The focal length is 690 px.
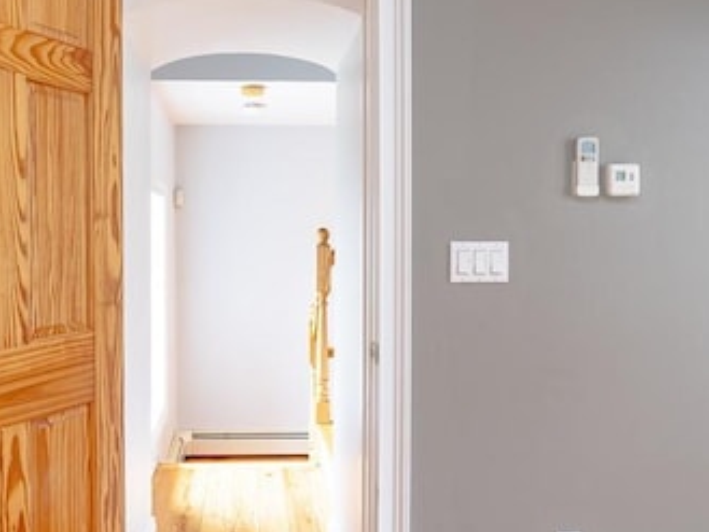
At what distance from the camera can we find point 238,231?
6.04 m

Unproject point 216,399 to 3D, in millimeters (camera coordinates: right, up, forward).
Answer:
(-1239, -1181, 6067)

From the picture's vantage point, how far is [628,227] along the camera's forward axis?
2087 millimetres

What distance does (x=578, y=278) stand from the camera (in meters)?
2.07

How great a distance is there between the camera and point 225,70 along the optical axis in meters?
3.90

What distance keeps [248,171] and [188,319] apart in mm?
1425

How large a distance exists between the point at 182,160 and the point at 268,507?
3493 millimetres

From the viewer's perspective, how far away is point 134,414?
2.38 m

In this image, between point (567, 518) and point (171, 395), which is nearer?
point (567, 518)

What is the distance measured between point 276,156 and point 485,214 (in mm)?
4211

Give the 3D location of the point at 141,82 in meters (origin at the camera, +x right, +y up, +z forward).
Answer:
(-0.82, 0.70, 2.53)

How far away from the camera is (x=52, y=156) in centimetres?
157

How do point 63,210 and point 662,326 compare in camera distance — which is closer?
point 63,210

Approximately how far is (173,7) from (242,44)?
79 centimetres

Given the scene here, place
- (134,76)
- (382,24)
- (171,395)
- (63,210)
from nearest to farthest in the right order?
1. (63,210)
2. (382,24)
3. (134,76)
4. (171,395)

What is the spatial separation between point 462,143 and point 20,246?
120cm

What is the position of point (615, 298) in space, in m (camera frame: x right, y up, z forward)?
(0.72, -0.09, 2.09)

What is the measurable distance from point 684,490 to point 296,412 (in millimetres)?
4371

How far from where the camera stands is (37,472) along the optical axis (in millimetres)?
1563

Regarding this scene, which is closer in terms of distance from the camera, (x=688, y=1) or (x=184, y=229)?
(x=688, y=1)

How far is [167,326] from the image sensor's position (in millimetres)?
5408

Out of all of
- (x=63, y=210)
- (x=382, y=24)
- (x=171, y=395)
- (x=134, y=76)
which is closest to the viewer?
(x=63, y=210)

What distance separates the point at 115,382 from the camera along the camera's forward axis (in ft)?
5.90
